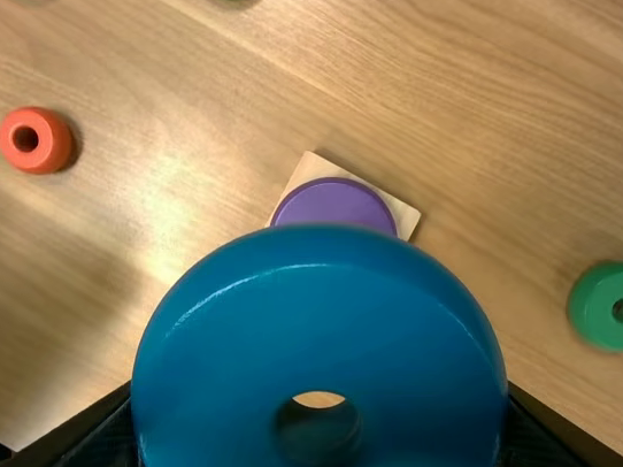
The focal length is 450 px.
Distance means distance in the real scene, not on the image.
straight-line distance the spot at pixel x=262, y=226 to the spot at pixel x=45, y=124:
152 mm
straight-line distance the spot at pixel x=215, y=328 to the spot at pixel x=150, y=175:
262 mm
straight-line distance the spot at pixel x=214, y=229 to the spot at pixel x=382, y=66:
155 mm
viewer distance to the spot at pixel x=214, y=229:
307 mm
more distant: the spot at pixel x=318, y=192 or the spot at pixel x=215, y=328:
the spot at pixel x=318, y=192
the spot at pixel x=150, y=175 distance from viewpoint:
306 mm
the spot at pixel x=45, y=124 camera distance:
286 mm
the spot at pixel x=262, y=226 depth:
305 mm
